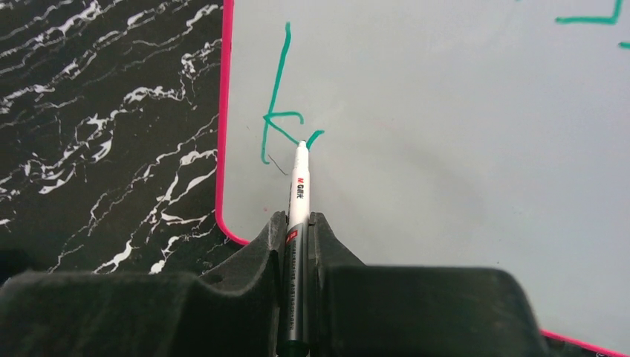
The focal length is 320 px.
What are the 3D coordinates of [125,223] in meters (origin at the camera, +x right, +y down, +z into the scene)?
(-0.176, 0.038, 0.296)

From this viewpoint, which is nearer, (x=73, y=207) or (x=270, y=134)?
(x=270, y=134)

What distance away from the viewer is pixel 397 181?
0.21m

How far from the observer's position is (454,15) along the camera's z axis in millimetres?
159

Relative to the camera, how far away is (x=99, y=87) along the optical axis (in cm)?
35.9

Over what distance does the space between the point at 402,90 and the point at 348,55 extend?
36 mm

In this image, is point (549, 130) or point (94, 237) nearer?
point (549, 130)

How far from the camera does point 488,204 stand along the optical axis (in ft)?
0.68

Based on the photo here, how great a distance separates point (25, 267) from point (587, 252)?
43.6 centimetres

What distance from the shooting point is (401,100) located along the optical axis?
0.18 m

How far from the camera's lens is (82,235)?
0.947 ft

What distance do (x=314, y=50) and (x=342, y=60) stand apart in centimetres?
1.6

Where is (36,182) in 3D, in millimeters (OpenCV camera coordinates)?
(-270, 1, 307)

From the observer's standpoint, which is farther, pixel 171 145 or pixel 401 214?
pixel 171 145

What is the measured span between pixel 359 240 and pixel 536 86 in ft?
0.48

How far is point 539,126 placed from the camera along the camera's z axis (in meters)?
0.18

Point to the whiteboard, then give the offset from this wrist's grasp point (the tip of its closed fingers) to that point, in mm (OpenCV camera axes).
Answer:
(446, 149), offset (87, -37, 45)

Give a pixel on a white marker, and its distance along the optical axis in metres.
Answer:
[300,178], 0.161 metres

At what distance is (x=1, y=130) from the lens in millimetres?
329
